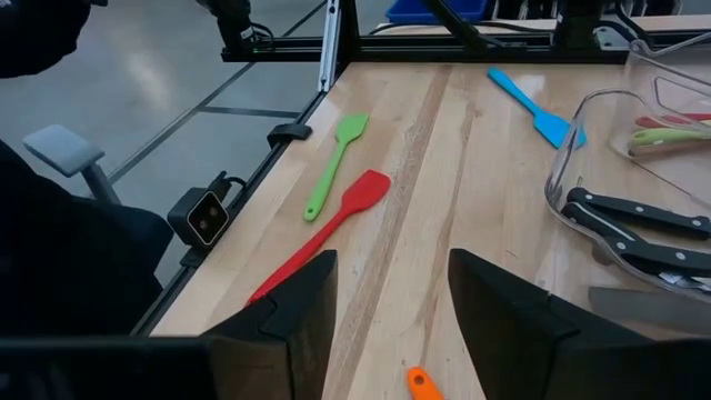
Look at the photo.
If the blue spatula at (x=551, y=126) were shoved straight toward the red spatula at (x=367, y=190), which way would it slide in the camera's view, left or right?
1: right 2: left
2

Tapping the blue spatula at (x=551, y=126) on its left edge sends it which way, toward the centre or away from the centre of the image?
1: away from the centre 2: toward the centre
1

